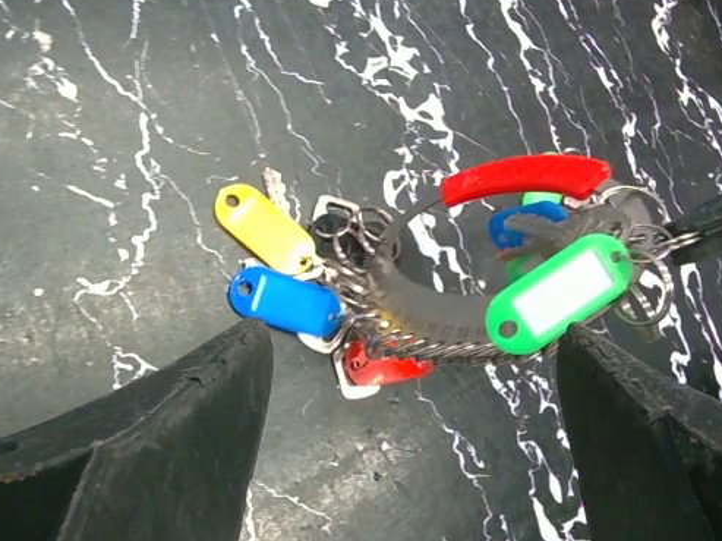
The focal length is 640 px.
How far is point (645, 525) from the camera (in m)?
0.090
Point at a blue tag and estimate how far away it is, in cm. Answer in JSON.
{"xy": [298, 307], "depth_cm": 26.1}
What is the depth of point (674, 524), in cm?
7.9
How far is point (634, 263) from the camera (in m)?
0.195
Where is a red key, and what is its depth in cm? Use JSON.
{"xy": [371, 373], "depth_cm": 28.0}
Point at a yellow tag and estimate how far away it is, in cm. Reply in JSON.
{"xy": [254, 220], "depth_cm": 26.9}
